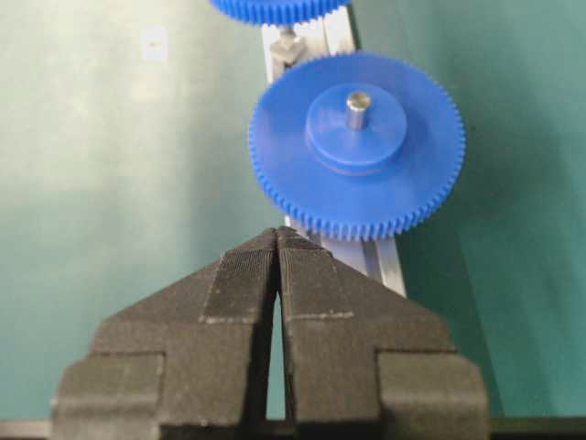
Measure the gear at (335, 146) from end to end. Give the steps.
Real size: about 11.7 cm
Opposite edges: (249, 146), (464, 146)
Apparent size = 464 - 249 = 215 px
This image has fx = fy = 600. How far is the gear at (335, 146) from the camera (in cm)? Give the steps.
Depth = focal length * real size / apparent size = 600 * 11.7 / 215 = 32.7 cm
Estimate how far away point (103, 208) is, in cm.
37.0
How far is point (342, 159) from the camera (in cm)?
31.0
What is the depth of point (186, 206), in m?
0.37
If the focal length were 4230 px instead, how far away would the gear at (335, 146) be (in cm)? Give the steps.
Depth = focal length * real size / apparent size = 4230 * 11.7 / 215 = 230.2 cm
